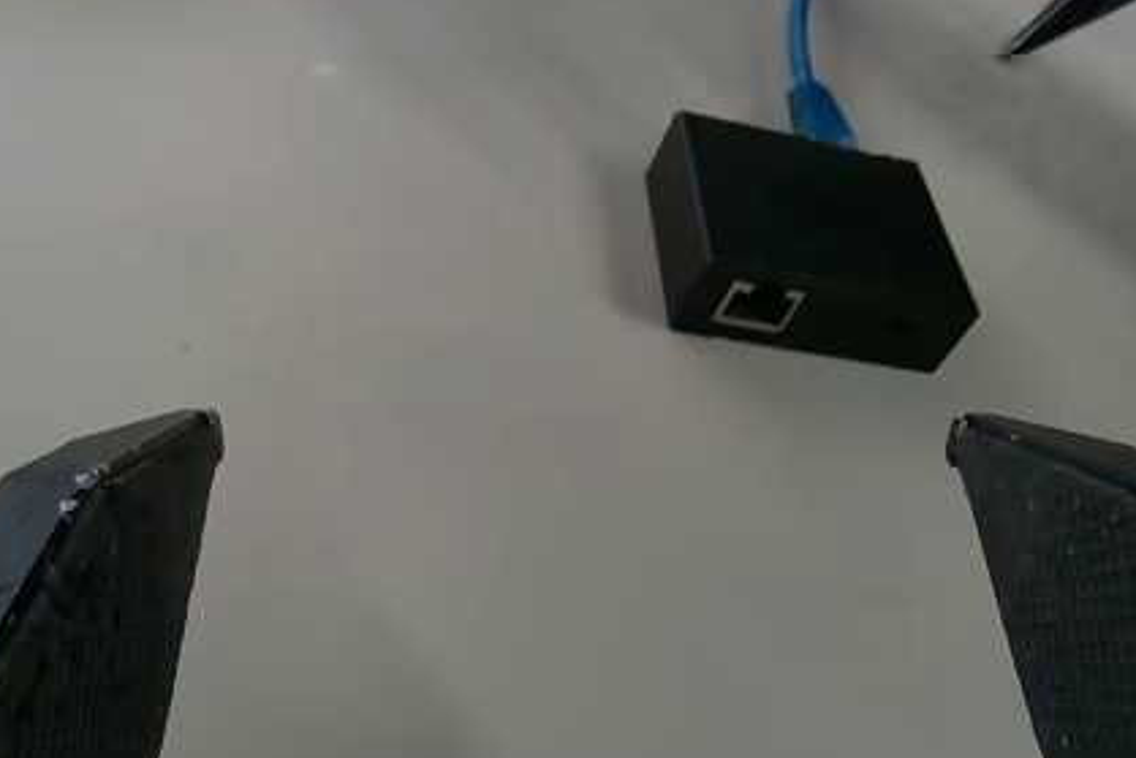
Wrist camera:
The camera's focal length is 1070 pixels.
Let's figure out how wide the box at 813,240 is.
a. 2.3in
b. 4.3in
a. 2.3in
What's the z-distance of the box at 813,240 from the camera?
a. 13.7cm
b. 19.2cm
b. 19.2cm
